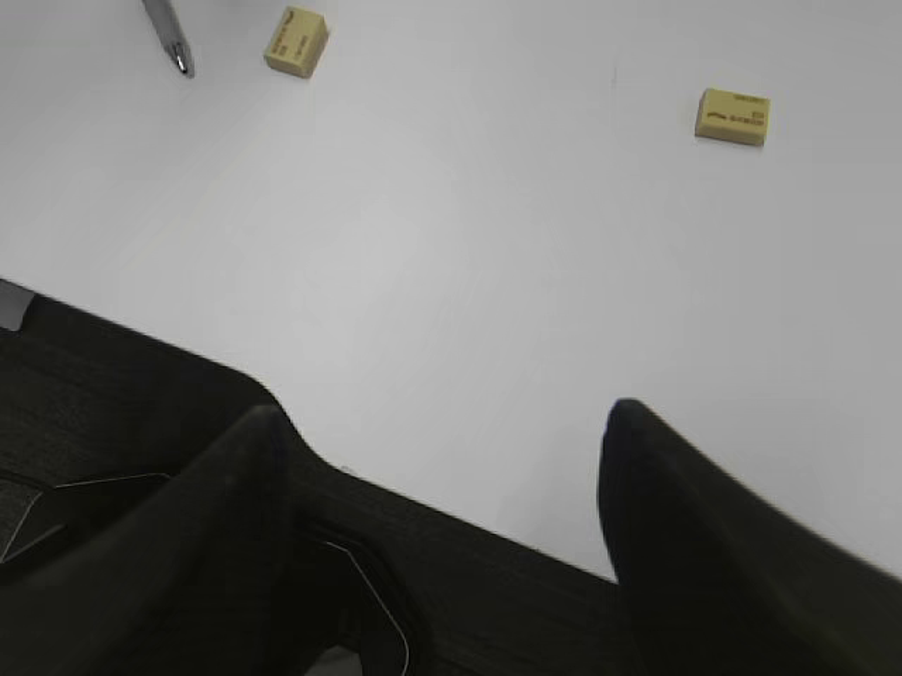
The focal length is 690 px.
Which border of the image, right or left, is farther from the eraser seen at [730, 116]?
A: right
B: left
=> B
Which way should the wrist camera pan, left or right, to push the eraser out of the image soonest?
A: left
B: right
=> A
